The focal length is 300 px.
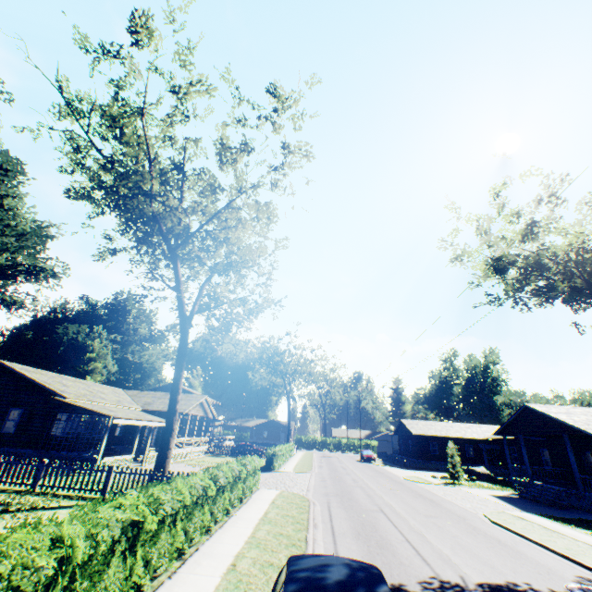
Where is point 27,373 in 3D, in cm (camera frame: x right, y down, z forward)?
(-1993, 573, 2195)

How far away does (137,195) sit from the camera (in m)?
14.6

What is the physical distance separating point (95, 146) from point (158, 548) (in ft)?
63.0

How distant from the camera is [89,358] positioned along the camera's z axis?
49469mm

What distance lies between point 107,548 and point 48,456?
21554 millimetres

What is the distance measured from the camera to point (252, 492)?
16484 mm

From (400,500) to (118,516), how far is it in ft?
59.3

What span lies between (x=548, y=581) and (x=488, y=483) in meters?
28.0

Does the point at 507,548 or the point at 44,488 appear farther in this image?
the point at 44,488

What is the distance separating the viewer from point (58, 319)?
199ft

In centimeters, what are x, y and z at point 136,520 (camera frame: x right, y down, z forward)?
(-319, 448, 591)

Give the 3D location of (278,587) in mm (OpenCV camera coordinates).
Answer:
(-234, 3982, 4039)

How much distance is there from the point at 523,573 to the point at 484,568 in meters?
1.04

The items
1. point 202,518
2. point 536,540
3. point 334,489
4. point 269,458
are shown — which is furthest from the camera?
point 269,458

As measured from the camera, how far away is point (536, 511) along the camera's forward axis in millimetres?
17766

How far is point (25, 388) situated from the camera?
21594mm

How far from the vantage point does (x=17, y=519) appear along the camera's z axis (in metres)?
10.0

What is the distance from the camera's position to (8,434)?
2031cm

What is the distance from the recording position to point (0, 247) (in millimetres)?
38219

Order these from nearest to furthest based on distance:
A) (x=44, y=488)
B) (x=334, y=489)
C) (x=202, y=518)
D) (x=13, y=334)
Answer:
1. (x=202, y=518)
2. (x=44, y=488)
3. (x=334, y=489)
4. (x=13, y=334)

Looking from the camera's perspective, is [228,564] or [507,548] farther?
[507,548]

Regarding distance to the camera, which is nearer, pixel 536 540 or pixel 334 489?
pixel 536 540

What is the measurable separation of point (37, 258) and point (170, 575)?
169ft
